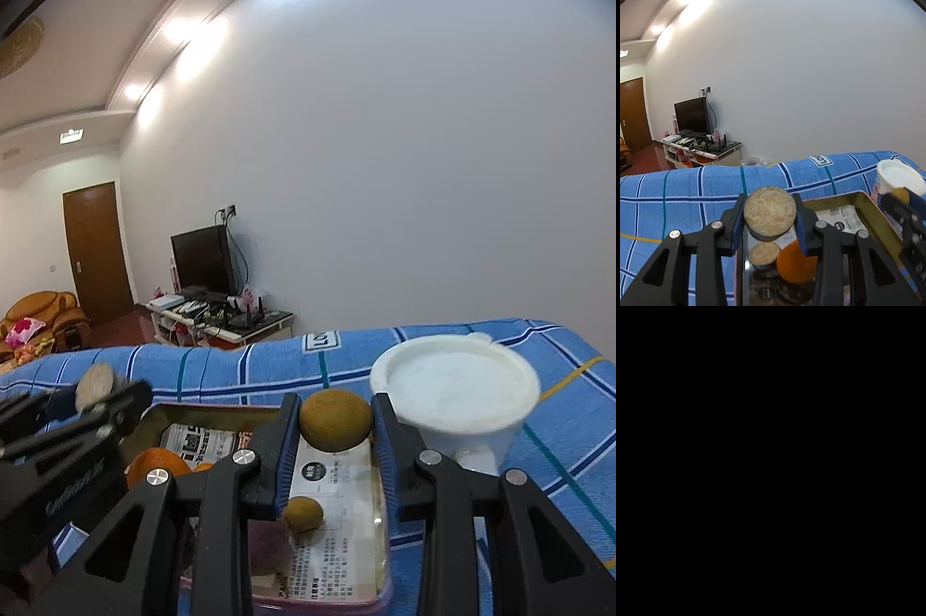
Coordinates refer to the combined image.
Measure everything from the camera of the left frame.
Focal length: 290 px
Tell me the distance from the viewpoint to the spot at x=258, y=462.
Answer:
0.071 m
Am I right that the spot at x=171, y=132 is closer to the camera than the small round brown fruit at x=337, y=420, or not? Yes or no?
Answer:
no
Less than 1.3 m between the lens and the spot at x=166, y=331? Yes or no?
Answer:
no
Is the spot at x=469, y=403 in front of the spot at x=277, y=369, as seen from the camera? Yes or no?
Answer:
yes
